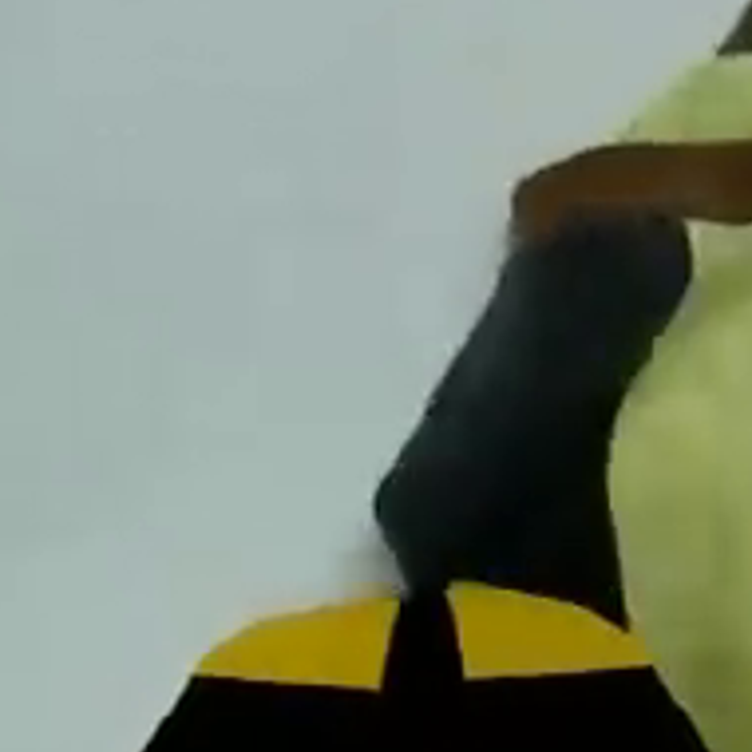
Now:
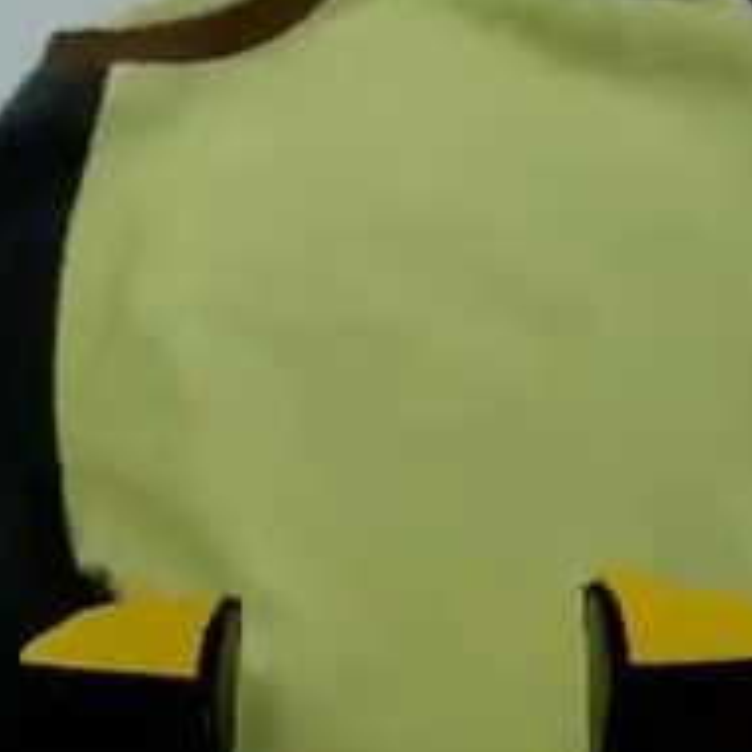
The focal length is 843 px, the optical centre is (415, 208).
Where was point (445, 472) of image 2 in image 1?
out of view
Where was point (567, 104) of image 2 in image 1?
out of view
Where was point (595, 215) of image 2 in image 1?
out of view
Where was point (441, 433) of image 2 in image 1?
out of view
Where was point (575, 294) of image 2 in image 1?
out of view
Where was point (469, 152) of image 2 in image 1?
out of view
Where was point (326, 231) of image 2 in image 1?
out of view
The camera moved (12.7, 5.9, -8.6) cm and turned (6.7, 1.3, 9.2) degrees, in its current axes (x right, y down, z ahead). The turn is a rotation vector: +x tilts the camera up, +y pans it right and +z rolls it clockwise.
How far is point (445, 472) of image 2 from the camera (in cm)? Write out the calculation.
Match in image 1: out of view, so can't triangulate
Depth ≈ 18.7 cm
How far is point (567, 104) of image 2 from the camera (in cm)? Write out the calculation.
Match in image 1: out of view, so can't triangulate
Depth ≈ 27.9 cm
